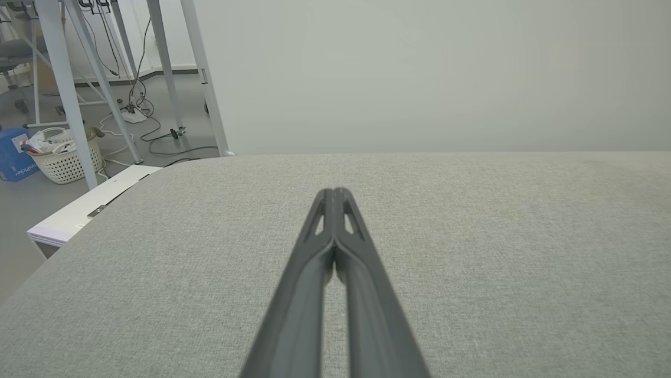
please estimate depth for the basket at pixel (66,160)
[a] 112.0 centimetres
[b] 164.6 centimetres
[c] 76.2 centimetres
[a]
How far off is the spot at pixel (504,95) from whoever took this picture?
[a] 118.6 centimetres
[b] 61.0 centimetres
[b]
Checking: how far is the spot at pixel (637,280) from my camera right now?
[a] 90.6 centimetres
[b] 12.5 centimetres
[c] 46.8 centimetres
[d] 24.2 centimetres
[d]
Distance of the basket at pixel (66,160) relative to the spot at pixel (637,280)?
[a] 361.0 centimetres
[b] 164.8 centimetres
[b]
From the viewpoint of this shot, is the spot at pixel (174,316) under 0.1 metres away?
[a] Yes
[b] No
[b]
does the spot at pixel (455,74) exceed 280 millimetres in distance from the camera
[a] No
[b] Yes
[b]
